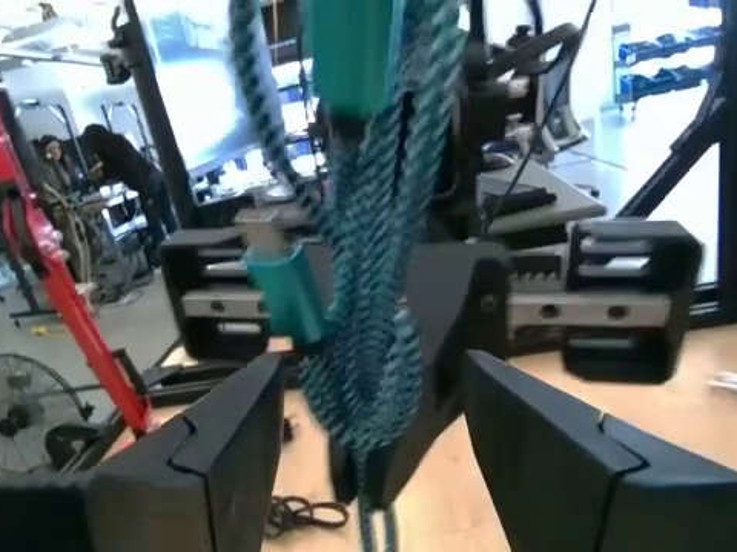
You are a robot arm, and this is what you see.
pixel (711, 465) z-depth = 6.4 cm
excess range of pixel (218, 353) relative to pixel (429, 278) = 5.1 cm
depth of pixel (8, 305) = 472.4 cm
